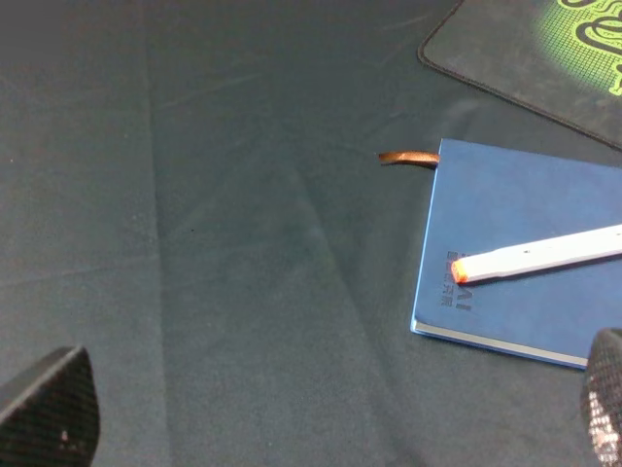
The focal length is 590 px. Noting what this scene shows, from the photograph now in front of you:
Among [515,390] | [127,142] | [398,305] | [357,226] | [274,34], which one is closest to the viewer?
[515,390]

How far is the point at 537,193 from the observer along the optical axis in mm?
408

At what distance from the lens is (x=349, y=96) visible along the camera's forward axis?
479mm

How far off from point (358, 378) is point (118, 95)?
0.300m

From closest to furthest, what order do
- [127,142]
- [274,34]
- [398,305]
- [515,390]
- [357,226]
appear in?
[515,390], [398,305], [357,226], [127,142], [274,34]

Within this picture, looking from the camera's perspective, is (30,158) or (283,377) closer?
(283,377)

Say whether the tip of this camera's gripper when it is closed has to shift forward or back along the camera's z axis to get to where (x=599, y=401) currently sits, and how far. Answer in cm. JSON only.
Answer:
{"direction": "back", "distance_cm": 3.1}

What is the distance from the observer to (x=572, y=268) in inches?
14.89

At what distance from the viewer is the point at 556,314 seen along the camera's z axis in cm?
36.1

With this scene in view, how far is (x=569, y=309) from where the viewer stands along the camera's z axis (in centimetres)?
36.3

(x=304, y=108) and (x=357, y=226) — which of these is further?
(x=304, y=108)

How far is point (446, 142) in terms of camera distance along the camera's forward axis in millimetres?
435

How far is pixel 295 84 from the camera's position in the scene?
1.597ft

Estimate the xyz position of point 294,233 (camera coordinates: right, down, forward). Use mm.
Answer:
(-15, -3, 407)

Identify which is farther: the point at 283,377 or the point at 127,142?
the point at 127,142

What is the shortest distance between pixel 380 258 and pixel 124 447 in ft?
0.994

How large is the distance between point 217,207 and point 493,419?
22.7 centimetres

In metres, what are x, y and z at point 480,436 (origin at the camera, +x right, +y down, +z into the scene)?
(0.092, 0.112, 0.334)

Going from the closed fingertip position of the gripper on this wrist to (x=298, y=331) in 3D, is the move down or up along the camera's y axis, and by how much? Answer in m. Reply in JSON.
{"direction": "down", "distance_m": 0.029}

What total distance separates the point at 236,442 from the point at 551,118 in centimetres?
33.5

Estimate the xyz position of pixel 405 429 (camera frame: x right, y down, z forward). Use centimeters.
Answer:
(5.1, 10.9, 33.5)

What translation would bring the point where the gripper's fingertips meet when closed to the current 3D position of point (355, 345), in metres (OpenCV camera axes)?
(0.021, 0.037, 0.238)

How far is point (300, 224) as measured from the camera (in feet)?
1.348

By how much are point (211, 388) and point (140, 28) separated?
33.8 cm

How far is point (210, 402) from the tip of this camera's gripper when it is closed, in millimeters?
239

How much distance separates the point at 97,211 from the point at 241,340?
0.145 meters

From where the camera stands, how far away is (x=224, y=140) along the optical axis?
17.83 inches
